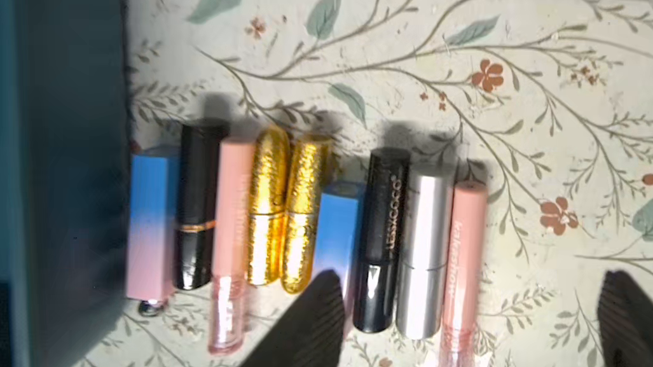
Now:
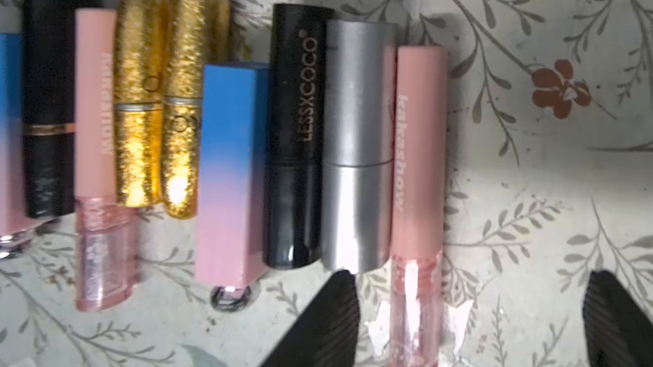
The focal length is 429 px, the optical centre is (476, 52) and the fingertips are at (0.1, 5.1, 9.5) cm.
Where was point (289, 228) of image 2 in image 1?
[373, 304]
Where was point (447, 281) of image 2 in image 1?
[476, 338]
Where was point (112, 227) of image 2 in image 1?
[237, 295]
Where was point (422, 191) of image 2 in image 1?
[465, 283]
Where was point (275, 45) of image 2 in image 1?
[372, 183]
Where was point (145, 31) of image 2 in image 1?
[274, 163]
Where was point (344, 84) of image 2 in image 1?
[420, 214]
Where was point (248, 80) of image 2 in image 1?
[353, 206]
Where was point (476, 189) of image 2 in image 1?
[499, 278]
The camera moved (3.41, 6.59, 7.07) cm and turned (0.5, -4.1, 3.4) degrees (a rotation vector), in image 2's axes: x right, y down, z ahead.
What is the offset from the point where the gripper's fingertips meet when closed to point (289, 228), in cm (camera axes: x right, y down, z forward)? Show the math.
Same point in image 1: (373, 304)
Lens distortion: small
Without the rotation = (373, 304) rotated by (-0.5, 4.1, -3.4) degrees = (420, 310)
Disparity in x = 420 - 289 = 131 px
Pixels from centre = 420 - 476 = -56 px
Depth = (focal length * move right - pixels from centre * move ahead) / disparity = (429 * 3.41 - (-56) * 7.07) / 131 = (1462.89 - (-395.92)) / 131 = 1858.81 / 131 = 14.2 cm
Right of the camera ~ -6.2 cm
Down from the camera ~ 5.4 cm
Offset = (right, down, depth) - fingertips = (-6.2, 5.4, 14.2) - (0.1, 5.1, 9.5) = (-6.3, 0.3, 4.7) cm
Would closing now pinch that exact spot? no
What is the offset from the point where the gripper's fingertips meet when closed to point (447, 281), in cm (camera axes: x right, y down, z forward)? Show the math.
Same point in image 1: (476, 338)
Lens distortion: small
Without the rotation = (476, 338) rotated by (-0.5, 4.1, -3.4) degrees = (524, 343)
Disparity in x = 524 - 447 = 77 px
Pixels from centre = 524 - 476 = 48 px
Depth = (focal length * move right - pixels from centre * move ahead) / disparity = (429 * 3.41 - 48 * 7.07) / 77 = (1462.89 - 339.36) / 77 = 1123.53 / 77 = 14.6 cm
Right of the camera ~ -1.0 cm
Down from the camera ~ 7.2 cm
Offset = (right, down, depth) - fingertips = (-1.0, 7.2, 14.6) - (0.1, 5.1, 9.5) = (-1.1, 2.1, 5.1) cm
Would closing now pinch that exact spot? no
